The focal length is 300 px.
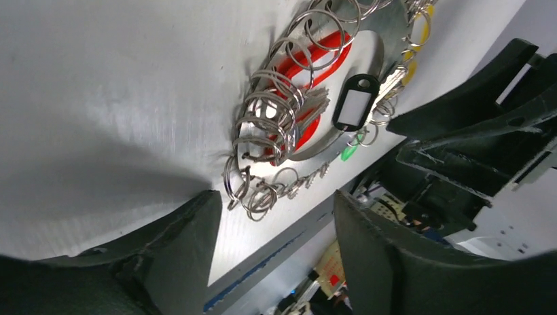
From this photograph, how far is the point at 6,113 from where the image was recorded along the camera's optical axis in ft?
0.204

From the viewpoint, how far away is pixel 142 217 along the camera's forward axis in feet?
0.388

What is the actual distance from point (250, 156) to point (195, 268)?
6.6cm

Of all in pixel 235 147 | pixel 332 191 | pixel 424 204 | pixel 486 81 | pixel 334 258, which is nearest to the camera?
pixel 235 147

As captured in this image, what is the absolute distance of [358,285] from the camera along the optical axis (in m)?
0.095

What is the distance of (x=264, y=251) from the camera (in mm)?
309

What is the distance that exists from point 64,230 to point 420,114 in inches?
10.51

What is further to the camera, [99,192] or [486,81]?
[486,81]

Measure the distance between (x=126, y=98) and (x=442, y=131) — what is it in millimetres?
250

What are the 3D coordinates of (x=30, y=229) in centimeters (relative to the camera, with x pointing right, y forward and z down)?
(-7.1, 8.3, 2.1)

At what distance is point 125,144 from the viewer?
9.0 centimetres

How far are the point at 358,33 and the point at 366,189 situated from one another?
35.6 centimetres

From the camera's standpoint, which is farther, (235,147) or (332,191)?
(332,191)

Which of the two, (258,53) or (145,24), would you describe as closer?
(145,24)

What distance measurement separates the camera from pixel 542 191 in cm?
60.1

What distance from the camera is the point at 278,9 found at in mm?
105

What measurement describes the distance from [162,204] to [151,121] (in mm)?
44

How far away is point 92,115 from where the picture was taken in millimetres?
77

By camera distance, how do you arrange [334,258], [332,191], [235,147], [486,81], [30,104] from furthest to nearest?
[334,258] → [332,191] → [486,81] → [235,147] → [30,104]

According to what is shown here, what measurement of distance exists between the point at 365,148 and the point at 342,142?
12.6 centimetres

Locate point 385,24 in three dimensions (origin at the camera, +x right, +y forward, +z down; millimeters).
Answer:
(64, 175, -79)

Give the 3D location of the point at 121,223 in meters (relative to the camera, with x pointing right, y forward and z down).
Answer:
(-0.059, 0.110, 0.025)

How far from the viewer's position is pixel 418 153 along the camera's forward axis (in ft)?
0.790
